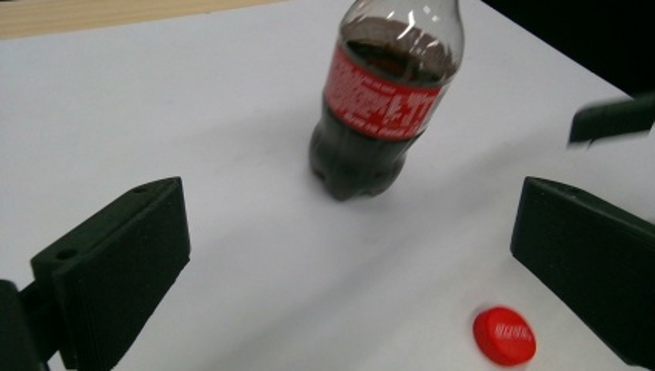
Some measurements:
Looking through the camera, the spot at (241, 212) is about 21 centimetres away.
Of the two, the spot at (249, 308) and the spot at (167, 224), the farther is the spot at (249, 308).
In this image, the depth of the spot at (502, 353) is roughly 18 centimetres.
